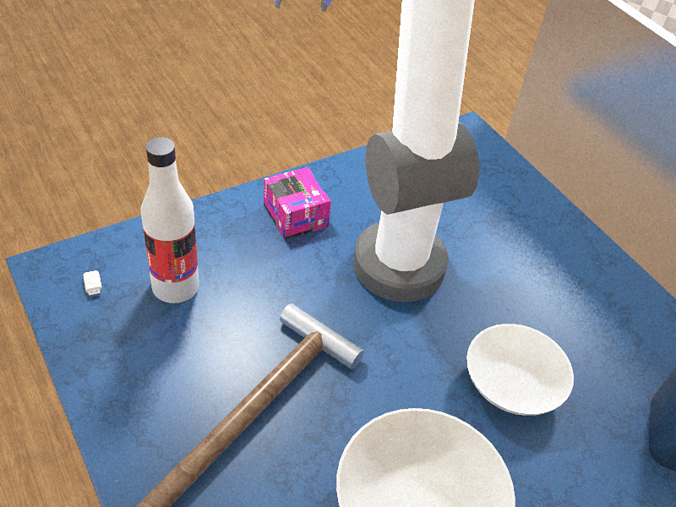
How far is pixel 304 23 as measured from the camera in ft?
10.452

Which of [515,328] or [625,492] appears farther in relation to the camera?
[515,328]

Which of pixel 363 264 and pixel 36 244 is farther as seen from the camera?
pixel 36 244

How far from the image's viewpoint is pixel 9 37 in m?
2.931

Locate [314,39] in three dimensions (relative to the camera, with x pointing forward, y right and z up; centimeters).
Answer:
(310.9, -9.5, 87.9)

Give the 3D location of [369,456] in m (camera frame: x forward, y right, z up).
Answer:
(0.819, 0.034, -0.220)

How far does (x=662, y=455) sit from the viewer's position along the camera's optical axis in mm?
854

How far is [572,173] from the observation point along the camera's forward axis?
129.5cm

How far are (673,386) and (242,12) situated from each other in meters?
2.734

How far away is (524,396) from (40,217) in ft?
5.975

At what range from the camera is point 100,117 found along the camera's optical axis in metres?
2.652

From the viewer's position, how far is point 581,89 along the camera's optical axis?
47.80 inches

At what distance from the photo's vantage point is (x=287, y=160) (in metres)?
2.583

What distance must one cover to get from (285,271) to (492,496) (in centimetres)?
39.2

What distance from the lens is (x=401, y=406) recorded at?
2.907 feet

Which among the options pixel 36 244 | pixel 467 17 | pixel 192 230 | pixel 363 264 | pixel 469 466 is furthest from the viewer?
pixel 36 244

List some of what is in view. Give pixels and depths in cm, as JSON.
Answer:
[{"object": "box", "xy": [297, 203], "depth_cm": 102.7}, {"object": "hammer", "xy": [256, 401], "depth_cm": 84.6}]

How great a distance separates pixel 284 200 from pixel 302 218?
3.4 cm
